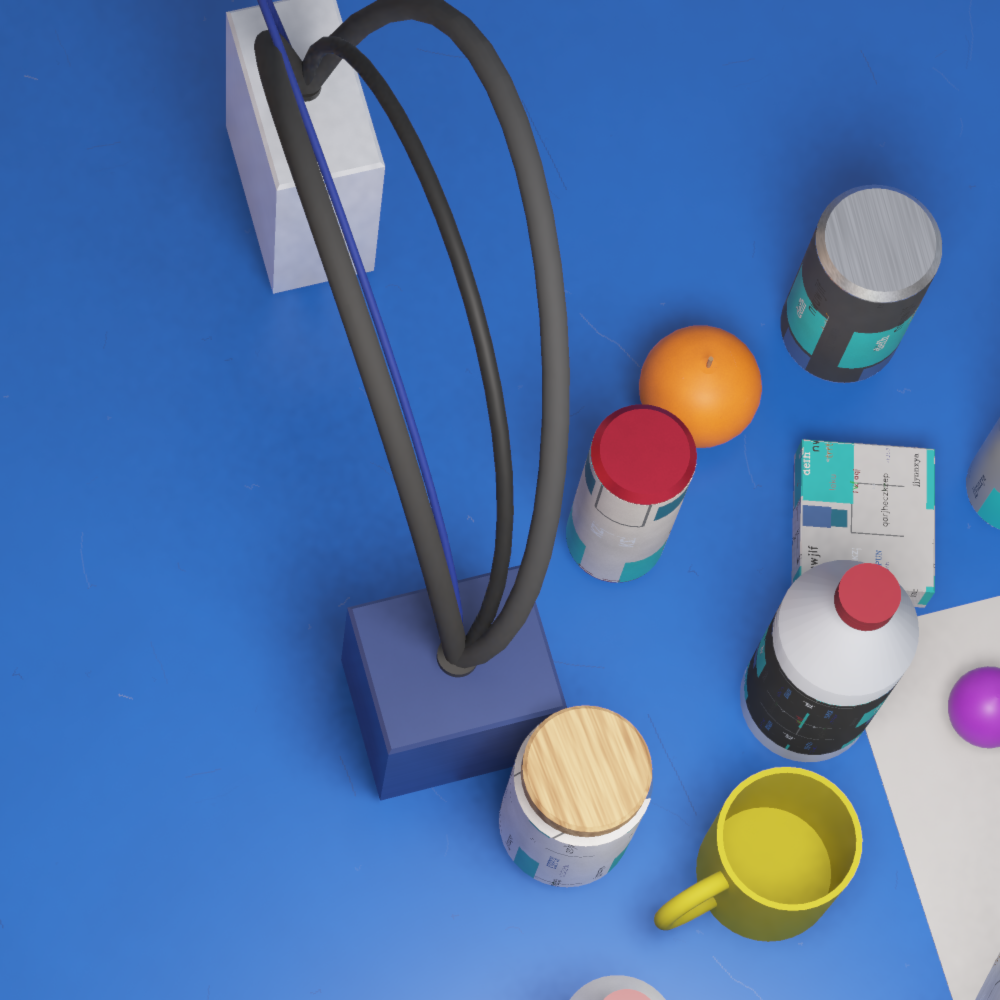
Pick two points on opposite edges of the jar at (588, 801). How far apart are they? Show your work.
Actual span ≈ 6.7 cm
Opposite edges: (513, 767), (638, 824)
Span in pixels = sqrt((638 - 513)^2 + (824 - 767)^2) = 137 px
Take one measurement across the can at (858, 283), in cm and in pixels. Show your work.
Actual span ≈ 6.4 cm
Opposite edges: (803, 259), (917, 308)
Span in pixels = sqrt((917 - 803)^2 + (308 - 259)^2) = 124 px
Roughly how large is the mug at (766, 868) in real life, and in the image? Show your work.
Actual span ≈ 7.0 cm
Opposite edges: (708, 832), (828, 907)
Span in pixels = sqrt((828 - 708)^2 + (907 - 832)^2) = 142 px
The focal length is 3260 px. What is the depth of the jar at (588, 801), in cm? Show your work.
Depth = focal length * actual span / span in pixels = 3260 * 6.7 / 137 = 159.4 cm
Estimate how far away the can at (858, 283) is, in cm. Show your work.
Depth = focal length * actual span / span in pixels = 3260 * 6.4 / 124 = 168.3 cm
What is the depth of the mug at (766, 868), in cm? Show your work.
Depth = focal length * actual span / span in pixels = 3260 * 7.0 / 142 = 160.7 cm
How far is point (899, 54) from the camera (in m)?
1.848
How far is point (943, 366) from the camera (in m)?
1.786
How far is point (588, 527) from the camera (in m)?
1.671
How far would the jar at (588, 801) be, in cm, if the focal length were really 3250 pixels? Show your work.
Depth = focal length * actual span / span in pixels = 3250 * 6.7 / 137 = 158.9 cm
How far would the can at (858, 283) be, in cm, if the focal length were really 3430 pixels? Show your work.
Depth = focal length * actual span / span in pixels = 3430 * 6.4 / 124 = 177.0 cm
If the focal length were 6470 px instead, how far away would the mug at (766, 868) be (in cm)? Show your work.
Depth = focal length * actual span / span in pixels = 6470 * 7.0 / 142 = 318.9 cm
